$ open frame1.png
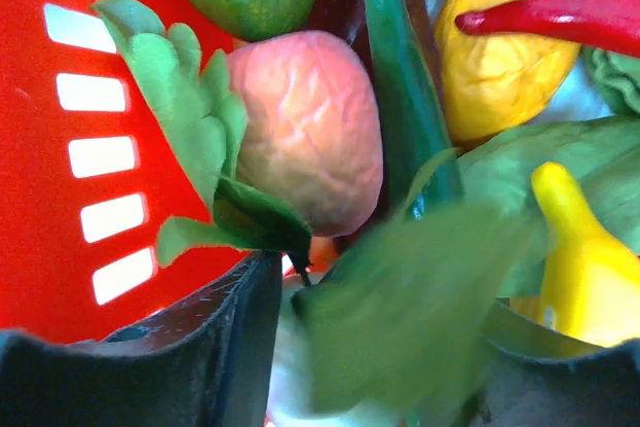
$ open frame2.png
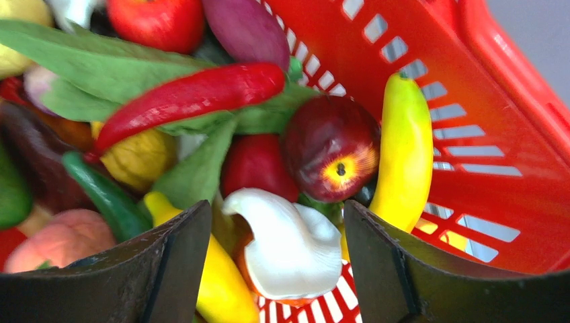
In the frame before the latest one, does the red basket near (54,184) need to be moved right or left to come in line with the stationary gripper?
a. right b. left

a

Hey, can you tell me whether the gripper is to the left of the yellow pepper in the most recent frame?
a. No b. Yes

a

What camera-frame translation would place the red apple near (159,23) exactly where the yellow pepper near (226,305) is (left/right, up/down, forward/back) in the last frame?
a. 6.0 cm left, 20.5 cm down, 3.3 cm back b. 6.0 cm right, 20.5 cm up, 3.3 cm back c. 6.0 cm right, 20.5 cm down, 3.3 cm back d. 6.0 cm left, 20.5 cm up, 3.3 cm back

c

